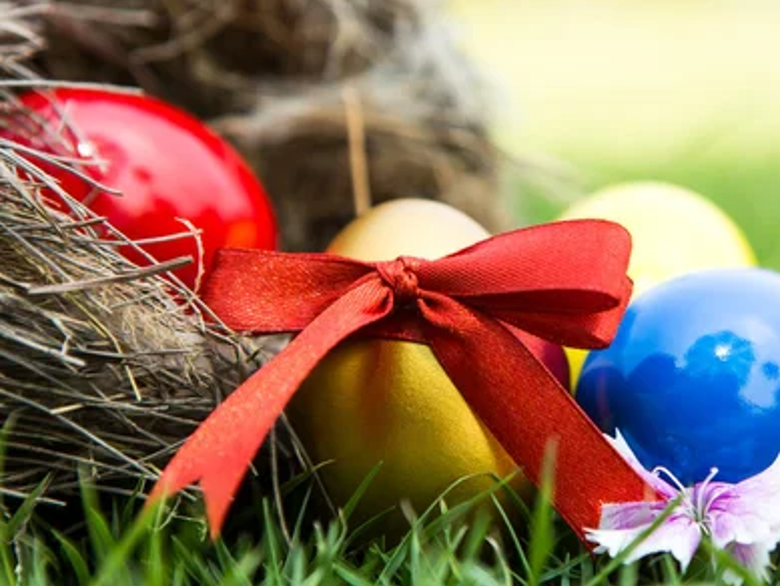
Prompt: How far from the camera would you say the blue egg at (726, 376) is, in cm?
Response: Looks like 32.3 centimeters.

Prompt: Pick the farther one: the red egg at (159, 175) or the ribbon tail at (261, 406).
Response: The red egg, by depth.

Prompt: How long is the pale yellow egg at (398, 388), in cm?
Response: close to 5.4 centimeters

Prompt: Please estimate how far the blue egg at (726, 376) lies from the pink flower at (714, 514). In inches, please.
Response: Just about 1.1 inches.

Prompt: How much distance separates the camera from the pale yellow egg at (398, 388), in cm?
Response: It's about 31.5 centimeters away.

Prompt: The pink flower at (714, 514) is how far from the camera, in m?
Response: It's 0.304 meters away.

